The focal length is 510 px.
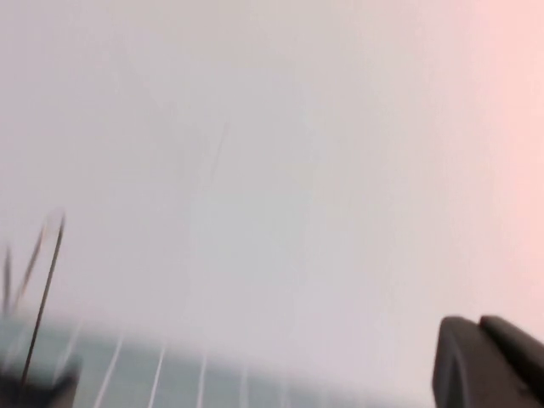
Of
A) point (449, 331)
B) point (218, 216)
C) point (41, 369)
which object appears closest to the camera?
point (449, 331)

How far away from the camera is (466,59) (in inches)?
21.63

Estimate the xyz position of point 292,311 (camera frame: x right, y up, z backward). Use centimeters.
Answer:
(2.6, -11.3, -60.5)

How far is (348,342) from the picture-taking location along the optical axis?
2.029 feet

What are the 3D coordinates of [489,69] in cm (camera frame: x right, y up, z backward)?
(23.3, 15.6, -55.4)

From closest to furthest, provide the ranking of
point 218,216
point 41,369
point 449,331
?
point 449,331 → point 41,369 → point 218,216

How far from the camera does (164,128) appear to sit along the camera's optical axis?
21.57 inches

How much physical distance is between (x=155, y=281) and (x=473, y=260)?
1.217ft

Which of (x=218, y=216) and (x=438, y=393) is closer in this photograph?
(x=438, y=393)

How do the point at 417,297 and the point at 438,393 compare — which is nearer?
the point at 438,393

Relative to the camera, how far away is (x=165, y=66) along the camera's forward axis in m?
0.531

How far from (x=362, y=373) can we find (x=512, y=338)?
0.554 metres

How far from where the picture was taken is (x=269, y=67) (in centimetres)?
53.6

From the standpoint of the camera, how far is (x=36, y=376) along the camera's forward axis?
480 millimetres

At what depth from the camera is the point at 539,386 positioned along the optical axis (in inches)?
3.54

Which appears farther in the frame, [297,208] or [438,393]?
[297,208]

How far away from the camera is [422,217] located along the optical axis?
59.1cm

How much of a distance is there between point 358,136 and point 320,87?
0.220 ft

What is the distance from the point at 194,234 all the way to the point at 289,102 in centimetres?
17.8

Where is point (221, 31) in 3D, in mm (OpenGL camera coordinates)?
(-49, 186, -525)

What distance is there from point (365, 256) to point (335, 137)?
0.143 meters

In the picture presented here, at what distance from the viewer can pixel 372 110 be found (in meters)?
0.555

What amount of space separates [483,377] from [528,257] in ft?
1.942
